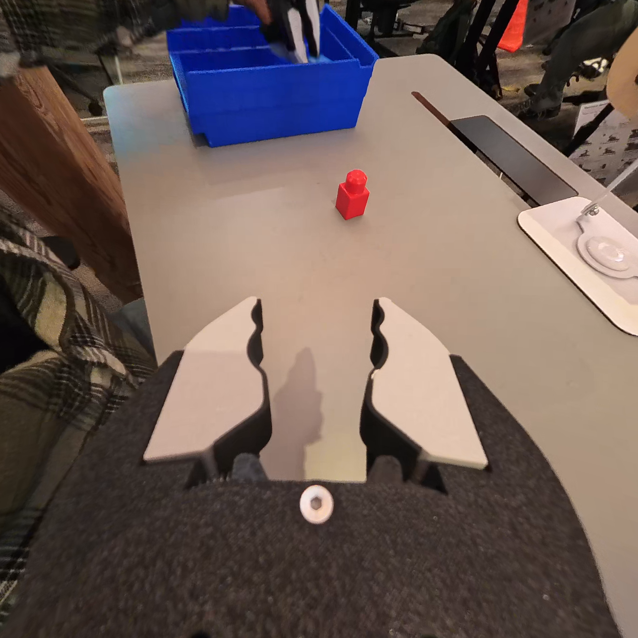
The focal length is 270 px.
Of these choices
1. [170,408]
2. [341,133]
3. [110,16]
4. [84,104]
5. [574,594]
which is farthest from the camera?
[84,104]

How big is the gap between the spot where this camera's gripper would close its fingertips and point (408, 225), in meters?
0.311

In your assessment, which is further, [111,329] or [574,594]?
[111,329]

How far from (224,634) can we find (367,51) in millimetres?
604

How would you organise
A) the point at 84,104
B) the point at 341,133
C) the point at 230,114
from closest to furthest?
the point at 230,114 → the point at 341,133 → the point at 84,104

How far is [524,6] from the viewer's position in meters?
2.545

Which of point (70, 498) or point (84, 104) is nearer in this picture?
point (70, 498)

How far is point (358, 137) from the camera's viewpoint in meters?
0.484

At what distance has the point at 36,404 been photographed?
0.202 m

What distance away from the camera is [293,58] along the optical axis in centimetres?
41.9

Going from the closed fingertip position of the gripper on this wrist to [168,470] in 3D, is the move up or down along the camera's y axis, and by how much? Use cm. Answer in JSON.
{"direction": "down", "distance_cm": 4.2}

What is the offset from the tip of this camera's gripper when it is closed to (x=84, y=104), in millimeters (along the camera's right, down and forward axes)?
(-1500, -1367, 1571)

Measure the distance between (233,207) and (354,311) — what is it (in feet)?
0.756

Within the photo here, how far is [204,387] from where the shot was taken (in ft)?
0.253

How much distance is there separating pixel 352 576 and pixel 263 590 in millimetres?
14

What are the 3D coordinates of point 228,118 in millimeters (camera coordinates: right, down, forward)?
(-137, -302, 403)

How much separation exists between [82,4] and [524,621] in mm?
531

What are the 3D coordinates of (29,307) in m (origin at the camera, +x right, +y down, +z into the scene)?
(-0.263, -0.010, 0.243)

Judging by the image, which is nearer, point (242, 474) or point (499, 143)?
point (242, 474)

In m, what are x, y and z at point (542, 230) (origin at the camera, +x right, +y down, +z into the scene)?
(0.340, -0.134, 0.406)

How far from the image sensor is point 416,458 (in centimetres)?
6.3

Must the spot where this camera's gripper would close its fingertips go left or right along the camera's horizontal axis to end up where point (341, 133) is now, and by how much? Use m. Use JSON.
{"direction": "right", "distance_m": 0.041}

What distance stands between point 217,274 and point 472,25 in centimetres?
281.5

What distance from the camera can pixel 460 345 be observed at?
1.023 ft

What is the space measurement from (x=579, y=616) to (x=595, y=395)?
14.70 inches

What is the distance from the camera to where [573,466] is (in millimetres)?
261

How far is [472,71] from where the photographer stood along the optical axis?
1.975 m
